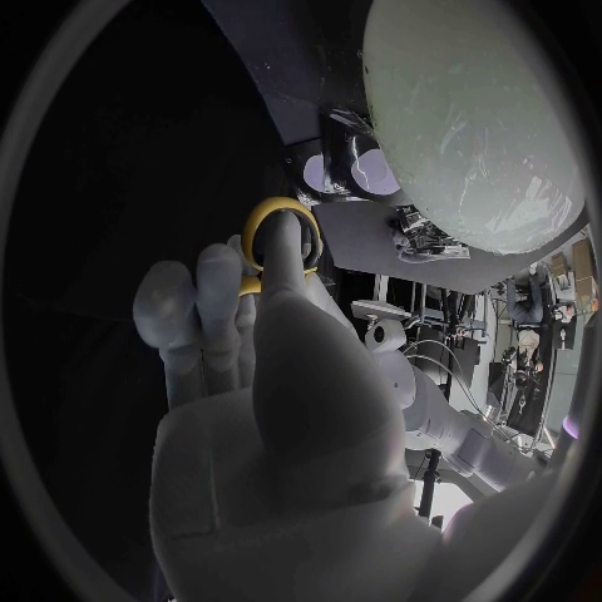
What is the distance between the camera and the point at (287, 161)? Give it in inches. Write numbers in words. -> eleven inches
